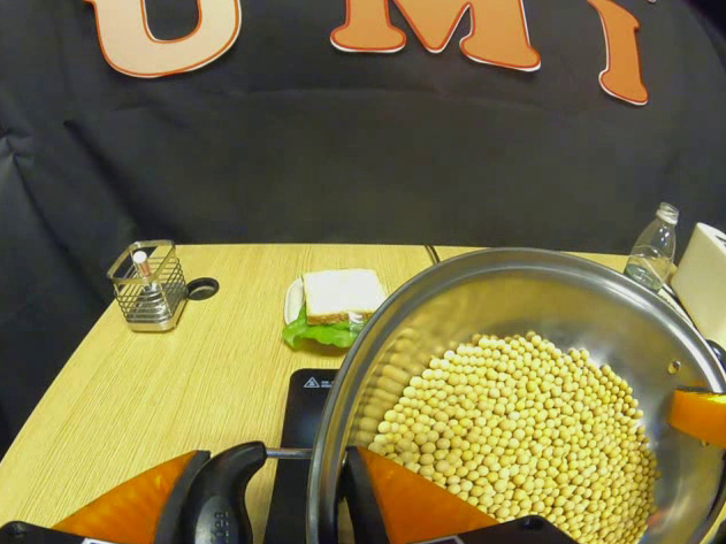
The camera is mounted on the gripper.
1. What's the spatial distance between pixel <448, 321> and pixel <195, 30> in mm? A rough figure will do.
503 mm
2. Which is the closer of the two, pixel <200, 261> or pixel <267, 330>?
Pixel <267, 330>
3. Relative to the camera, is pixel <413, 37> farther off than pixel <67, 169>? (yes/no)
No
